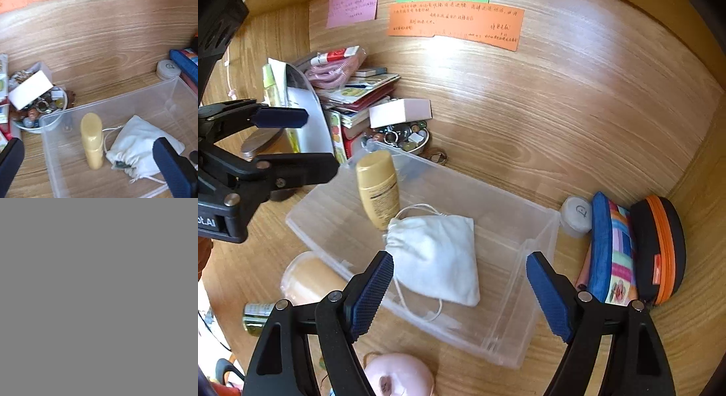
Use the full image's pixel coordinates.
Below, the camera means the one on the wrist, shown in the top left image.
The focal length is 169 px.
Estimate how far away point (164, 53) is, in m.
0.394
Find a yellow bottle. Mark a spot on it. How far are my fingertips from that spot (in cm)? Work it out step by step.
Where the fingertips would meet: at (88, 137), depth ≈ 13.1 cm
Yellow bottle: at (92, 141), depth ≈ 18.1 cm
Ahead = object depth − fingertip depth = 18.1 − 13.1 = 5.0 cm
Right of the fingertips ≈ 0.4 cm
Down from the fingertips ≈ 1.8 cm
Total distance = √(ahead² + right² + down²) = √(5.0² + 0.4² + 1.8²) = 5.3 cm
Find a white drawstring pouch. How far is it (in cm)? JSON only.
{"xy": [140, 149], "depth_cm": 22.2}
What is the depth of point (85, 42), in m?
0.309
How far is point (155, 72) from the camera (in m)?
0.417
